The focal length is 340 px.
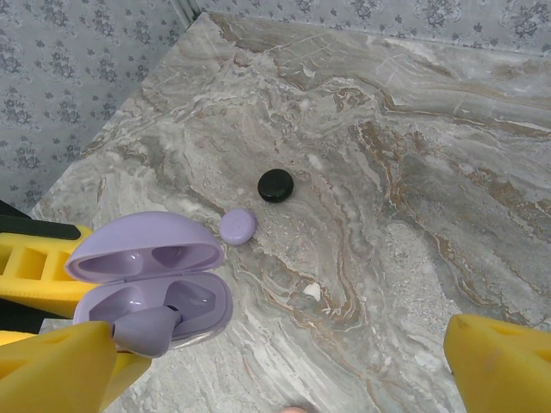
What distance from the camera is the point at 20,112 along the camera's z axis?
592 mm

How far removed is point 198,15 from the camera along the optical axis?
30.57 inches

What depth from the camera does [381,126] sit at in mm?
466

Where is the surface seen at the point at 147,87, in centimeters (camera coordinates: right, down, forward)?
(-25.9, -24.0, 67.0)

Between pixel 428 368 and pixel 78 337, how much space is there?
336mm

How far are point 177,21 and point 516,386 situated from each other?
0.897 m

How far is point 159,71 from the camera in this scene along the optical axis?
0.682 metres

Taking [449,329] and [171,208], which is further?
[171,208]

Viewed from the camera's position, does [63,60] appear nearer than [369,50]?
No

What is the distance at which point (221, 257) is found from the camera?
11.2 cm

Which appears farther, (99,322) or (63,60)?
(63,60)

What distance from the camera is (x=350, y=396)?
33.1 centimetres

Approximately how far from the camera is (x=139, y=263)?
0.108 m

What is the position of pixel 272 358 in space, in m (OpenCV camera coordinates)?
(-0.005, 0.167, 0.369)

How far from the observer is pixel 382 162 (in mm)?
439

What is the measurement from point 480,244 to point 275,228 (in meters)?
0.236

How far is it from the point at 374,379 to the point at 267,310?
0.135 meters

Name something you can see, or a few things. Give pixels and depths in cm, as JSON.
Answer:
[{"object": "black round case", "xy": [275, 184], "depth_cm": 44.9}, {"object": "small lilac disc", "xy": [238, 225], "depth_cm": 43.7}]
